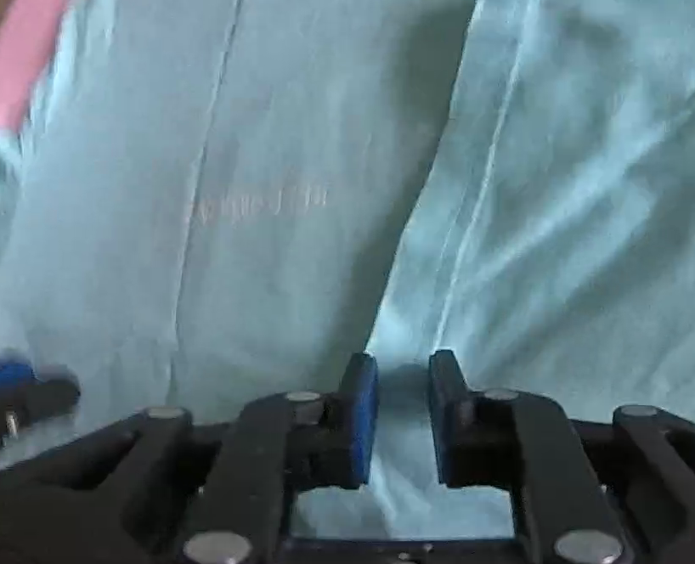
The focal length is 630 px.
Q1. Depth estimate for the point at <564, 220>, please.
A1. 16.7 cm.

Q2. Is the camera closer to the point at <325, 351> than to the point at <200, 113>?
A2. Yep.

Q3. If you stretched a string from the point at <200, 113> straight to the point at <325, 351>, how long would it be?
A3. 12.6 cm.

